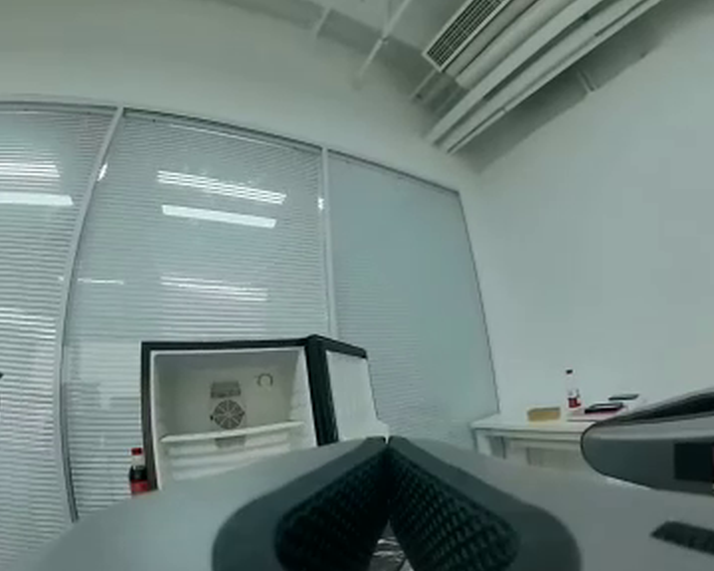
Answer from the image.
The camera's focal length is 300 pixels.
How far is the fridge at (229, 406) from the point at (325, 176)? 1.16 m
